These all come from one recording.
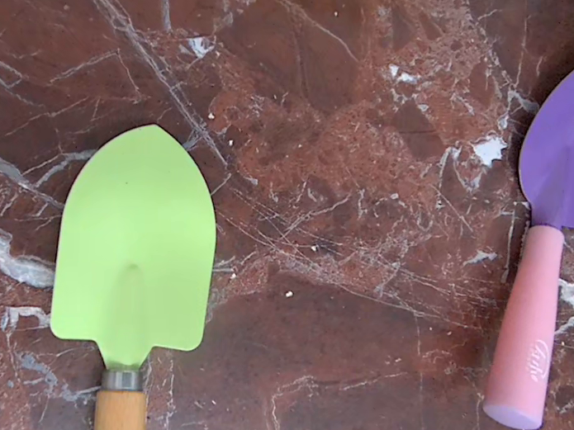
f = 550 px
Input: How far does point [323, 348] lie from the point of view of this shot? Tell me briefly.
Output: Its depth is about 11.4 inches.
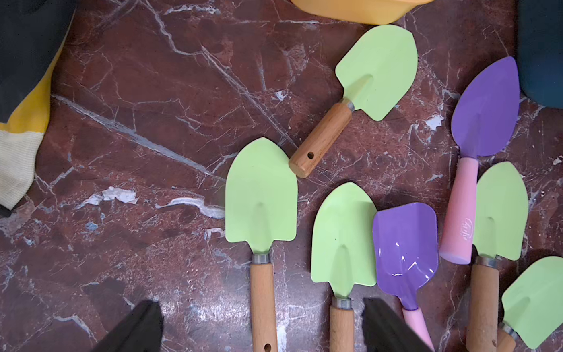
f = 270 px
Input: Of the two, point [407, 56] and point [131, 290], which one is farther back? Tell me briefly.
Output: Point [407, 56] is further.
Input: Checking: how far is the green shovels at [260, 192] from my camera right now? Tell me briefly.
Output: Close to 10.7 inches.
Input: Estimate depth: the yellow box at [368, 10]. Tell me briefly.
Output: Approximately 10.0 inches.
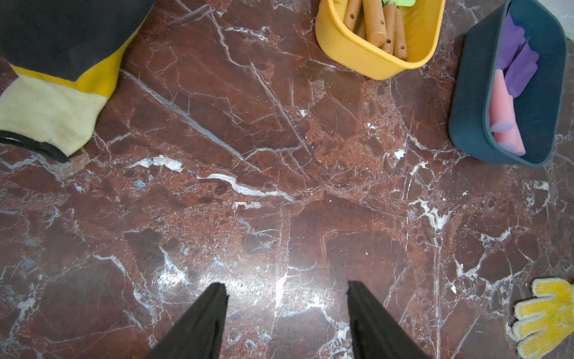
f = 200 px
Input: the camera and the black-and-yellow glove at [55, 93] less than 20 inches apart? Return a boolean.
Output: true
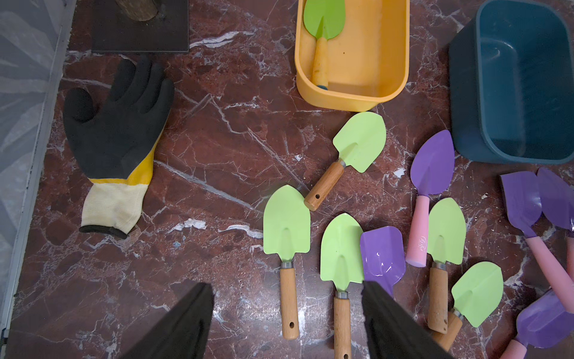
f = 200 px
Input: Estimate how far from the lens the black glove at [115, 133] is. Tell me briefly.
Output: The black glove at [115, 133] sits about 10.6 inches away.
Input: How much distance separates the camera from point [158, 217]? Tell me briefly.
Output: 11.6 inches, roughly.
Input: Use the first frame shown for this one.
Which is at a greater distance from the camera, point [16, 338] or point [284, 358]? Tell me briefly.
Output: I think point [284, 358].
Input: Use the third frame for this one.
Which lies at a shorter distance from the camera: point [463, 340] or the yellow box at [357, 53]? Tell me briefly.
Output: That's the yellow box at [357, 53].
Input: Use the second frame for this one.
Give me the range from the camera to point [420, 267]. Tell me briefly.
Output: The depth is 11.7 inches.
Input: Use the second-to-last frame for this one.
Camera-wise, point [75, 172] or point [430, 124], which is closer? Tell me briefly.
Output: Point [75, 172] is nearer.
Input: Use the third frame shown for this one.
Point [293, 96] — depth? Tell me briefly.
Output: The depth is 11.0 inches.
